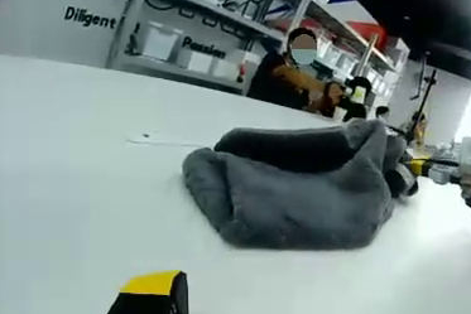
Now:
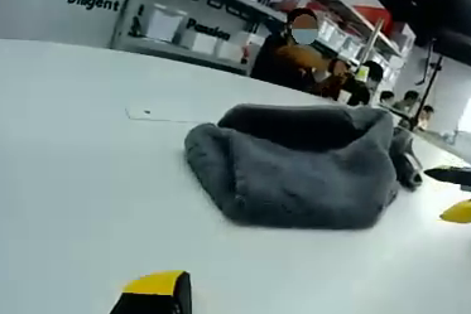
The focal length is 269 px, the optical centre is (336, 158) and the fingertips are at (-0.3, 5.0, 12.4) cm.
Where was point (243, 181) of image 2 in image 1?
[240, 206]
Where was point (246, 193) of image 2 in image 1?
[243, 218]
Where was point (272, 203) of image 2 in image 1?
[268, 227]
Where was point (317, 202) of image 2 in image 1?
[313, 225]
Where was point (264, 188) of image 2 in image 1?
[261, 212]
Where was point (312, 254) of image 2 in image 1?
[308, 275]
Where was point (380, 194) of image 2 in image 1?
[375, 214]
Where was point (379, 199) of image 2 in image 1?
[374, 219]
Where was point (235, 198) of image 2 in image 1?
[232, 223]
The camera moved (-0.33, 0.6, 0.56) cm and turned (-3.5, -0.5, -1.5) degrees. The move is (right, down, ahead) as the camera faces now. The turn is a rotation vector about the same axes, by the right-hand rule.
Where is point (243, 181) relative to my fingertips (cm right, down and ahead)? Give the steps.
Same point in image 1: (240, 206)
Lens distortion: small
With the camera's turn undone = (240, 206) rotated by (3.5, 0.5, 1.5) degrees = (242, 187)
Disparity in y = 187 − 181 = 6 px, too small to triangulate
Estimated depth ≈ 20.3 cm
Right of the camera ≈ -7.4 cm
Down from the camera ≈ 1.8 cm
Offset = (right, down, depth) − fingertips = (-7.4, 1.8, 20.3) − (-0.3, 5.0, 12.4) = (-7.1, -3.2, 7.9) cm
Between the fingers? no
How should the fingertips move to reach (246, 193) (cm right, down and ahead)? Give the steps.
Same point in image 1: (243, 218)
Lens distortion: small
With the camera's turn undone = (243, 218) rotated by (3.5, 0.5, 1.5) degrees = (245, 198)
Disparity in y = 198 − 193 = 5 px, too small to triangulate
Estimated depth ≈ 19.6 cm
Right of the camera ≈ -6.9 cm
Down from the camera ≈ 2.7 cm
Offset = (right, down, depth) − fingertips = (-6.9, 2.7, 19.6) − (-0.3, 5.0, 12.4) = (-6.6, -2.3, 7.2) cm
Between the fingers? no
